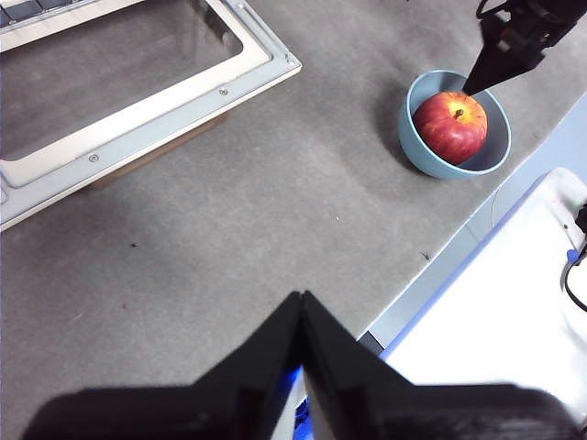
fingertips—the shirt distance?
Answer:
I don't see any shirt in this image.
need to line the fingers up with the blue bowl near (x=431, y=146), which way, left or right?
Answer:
right
